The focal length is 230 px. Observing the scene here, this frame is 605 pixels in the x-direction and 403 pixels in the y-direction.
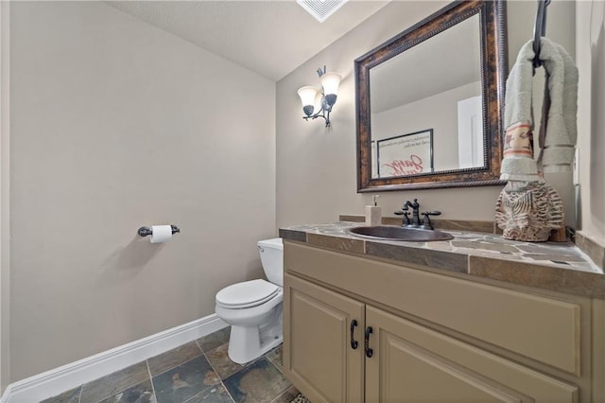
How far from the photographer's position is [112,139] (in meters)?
1.42

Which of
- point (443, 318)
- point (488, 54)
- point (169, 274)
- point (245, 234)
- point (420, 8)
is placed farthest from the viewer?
point (245, 234)

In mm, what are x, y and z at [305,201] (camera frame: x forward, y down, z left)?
(1948, 4, -29)

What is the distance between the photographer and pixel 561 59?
0.69 meters

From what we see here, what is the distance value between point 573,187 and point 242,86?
2.18 meters

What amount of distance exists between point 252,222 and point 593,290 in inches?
76.5

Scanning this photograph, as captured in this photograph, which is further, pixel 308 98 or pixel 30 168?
pixel 308 98

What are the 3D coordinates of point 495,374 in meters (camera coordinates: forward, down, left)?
(0.56, 0.43, -0.49)

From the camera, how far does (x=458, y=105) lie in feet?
3.78

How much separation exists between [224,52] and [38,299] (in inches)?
79.1

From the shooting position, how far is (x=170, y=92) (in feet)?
5.39

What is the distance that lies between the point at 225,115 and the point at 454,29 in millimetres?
1633

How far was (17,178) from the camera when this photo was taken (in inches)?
45.5

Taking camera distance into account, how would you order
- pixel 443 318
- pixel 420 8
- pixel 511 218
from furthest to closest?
pixel 420 8 → pixel 511 218 → pixel 443 318

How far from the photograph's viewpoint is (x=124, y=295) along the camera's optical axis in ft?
4.79

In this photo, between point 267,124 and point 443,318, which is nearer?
point 443,318

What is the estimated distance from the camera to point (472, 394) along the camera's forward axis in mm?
603

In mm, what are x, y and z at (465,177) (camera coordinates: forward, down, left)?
(1121, -120, -812)

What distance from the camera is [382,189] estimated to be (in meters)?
1.42

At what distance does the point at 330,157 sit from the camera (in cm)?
175

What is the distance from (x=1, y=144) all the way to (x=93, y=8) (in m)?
0.95

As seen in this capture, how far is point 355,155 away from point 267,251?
983 mm

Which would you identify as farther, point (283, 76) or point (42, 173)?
point (283, 76)
